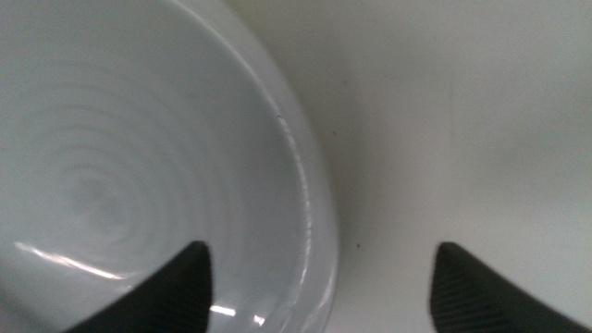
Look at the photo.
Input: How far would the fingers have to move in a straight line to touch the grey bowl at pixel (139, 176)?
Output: roughly 81 millimeters
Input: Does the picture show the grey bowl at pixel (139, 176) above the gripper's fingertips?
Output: yes
